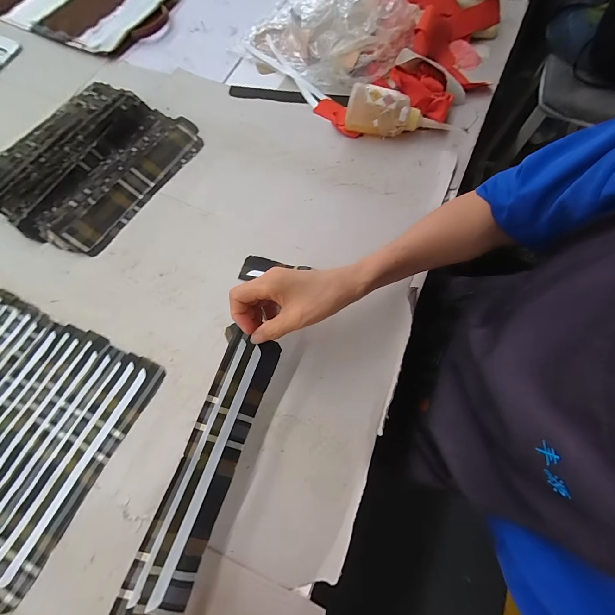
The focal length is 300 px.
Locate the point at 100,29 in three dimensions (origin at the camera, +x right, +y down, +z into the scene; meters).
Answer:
(-0.441, -0.592, 0.644)

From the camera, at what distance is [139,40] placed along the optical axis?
62.2cm

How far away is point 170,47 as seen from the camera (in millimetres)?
646

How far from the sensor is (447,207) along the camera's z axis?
1.134 ft

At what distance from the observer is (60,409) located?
0.36m

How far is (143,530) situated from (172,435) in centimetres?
9.0

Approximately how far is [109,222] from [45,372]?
0.23 meters

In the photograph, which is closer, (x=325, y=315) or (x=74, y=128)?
(x=325, y=315)

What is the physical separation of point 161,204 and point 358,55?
0.44 m

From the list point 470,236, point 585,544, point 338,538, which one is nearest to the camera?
point 585,544

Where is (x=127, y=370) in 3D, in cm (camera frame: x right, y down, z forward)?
(-22.4, 7.9, 37.7)

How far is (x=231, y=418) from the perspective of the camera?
307 millimetres

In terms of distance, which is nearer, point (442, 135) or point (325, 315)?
point (325, 315)

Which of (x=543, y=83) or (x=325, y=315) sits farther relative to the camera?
(x=543, y=83)

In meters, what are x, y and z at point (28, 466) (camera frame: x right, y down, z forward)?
(-0.314, 0.179, 0.341)

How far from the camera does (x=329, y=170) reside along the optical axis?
1.596 feet

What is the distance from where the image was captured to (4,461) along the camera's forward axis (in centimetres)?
34.4

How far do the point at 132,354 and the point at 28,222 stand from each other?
274 millimetres

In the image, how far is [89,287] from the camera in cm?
42.6

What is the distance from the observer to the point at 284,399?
35.3cm

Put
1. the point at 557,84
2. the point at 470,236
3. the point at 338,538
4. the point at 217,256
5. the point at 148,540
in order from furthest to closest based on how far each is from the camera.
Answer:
the point at 557,84 → the point at 217,256 → the point at 470,236 → the point at 338,538 → the point at 148,540

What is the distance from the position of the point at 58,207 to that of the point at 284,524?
21.22 inches

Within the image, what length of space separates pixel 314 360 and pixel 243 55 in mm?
629
